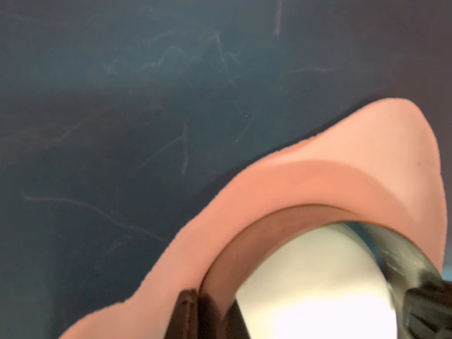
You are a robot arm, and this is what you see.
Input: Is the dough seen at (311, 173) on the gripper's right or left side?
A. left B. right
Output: B.
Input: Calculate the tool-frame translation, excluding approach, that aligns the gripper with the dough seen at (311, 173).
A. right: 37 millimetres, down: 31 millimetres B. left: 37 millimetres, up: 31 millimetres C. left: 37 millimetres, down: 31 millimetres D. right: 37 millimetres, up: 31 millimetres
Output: D.
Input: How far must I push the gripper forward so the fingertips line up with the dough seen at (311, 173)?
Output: 25 millimetres.
